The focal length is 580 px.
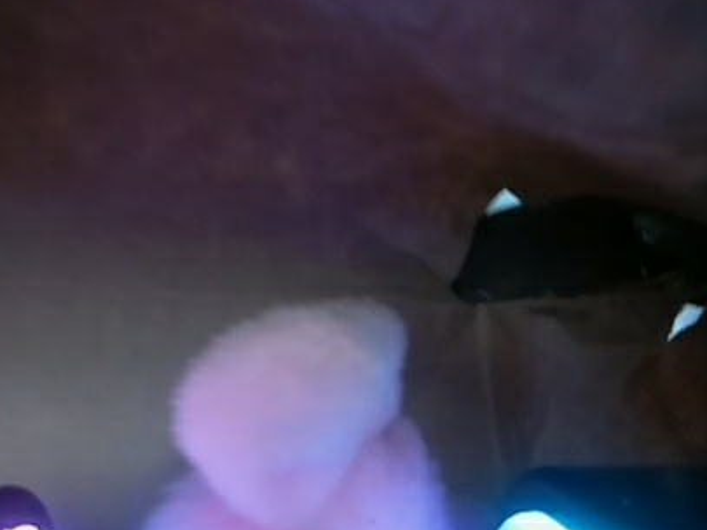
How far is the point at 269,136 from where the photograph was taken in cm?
9.0

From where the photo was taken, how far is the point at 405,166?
0.319 ft

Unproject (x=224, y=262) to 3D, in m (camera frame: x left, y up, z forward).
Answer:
(0.022, 0.001, 0.097)

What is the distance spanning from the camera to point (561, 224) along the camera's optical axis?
10.1cm

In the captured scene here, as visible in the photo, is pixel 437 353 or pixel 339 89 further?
pixel 437 353

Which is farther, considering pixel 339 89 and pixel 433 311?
pixel 433 311

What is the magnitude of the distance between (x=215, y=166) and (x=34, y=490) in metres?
0.057

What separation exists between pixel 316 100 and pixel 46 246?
0.047 meters

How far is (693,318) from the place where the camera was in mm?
96

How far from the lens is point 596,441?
9.8 cm

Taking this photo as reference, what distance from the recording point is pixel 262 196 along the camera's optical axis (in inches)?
3.81

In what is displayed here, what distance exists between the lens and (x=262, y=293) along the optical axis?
10.0 centimetres

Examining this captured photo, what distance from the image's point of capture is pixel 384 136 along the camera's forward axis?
0.302 feet

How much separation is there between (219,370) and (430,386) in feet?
0.124

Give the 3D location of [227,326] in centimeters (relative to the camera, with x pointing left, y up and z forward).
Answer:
(2.1, -1.0, 9.6)

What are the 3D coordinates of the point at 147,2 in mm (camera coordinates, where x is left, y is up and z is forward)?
(25, 33, 70)

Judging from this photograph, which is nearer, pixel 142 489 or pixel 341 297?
pixel 142 489

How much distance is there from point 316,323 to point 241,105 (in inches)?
1.54

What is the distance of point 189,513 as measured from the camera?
8.5cm

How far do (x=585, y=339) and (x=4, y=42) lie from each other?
9.8 cm

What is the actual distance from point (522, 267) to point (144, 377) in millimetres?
67
